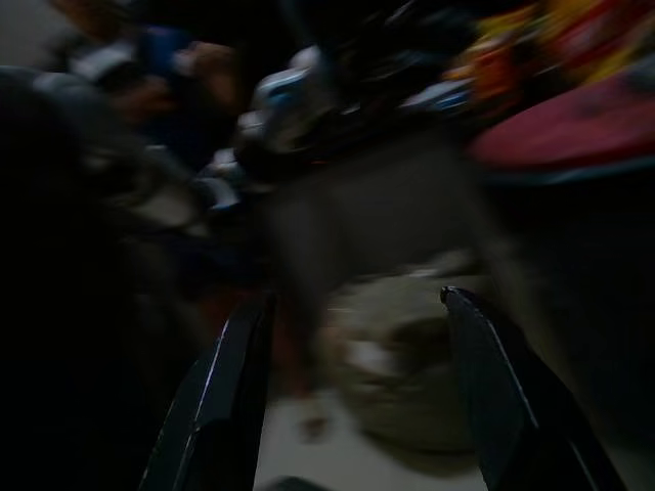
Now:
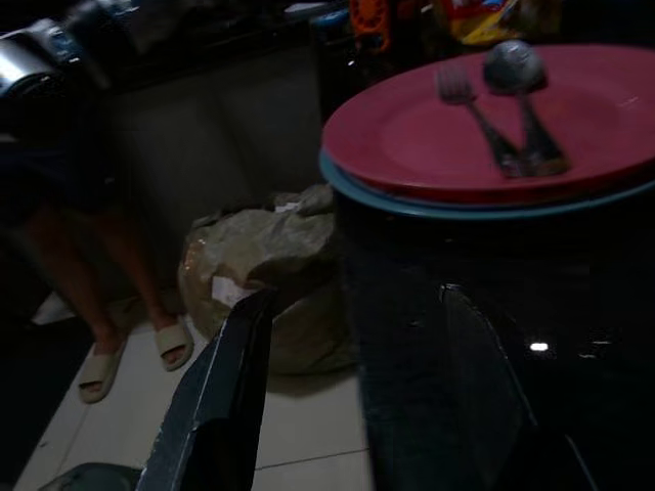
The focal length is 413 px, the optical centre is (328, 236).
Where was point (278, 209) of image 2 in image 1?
[413, 275]
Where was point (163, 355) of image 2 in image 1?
[303, 427]
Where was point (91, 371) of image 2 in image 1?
hidden
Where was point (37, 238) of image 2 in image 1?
[204, 313]
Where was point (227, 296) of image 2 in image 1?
[371, 360]
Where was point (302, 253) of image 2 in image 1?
[440, 313]
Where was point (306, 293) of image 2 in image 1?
[447, 355]
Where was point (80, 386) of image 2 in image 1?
hidden
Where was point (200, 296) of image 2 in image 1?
[340, 361]
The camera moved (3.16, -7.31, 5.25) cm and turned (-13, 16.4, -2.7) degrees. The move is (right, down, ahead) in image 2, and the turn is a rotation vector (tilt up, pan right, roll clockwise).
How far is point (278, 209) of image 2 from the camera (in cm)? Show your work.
Same point in image 1: (413, 275)
Lens distortion: small
With the camera's turn undone = (413, 275) rotated by (13, -16.4, 2.7) degrees = (293, 182)
Shift in y = 182 − 209 = -27 px
Pixels from centre = 182 − 236 = -54 px
Depth = (focal length × move down − pixels from centre × move ahead) / shift = (413 × (-7.31) − (-54) × 5.25) / (-27) = (-3019.03 − (-283.5)) / (-27) = -2735.53 / (-27) = 101.3 cm
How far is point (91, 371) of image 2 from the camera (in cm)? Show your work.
Same point in image 1: hidden, so can't triangulate
Estimated depth ≈ 122.3 cm
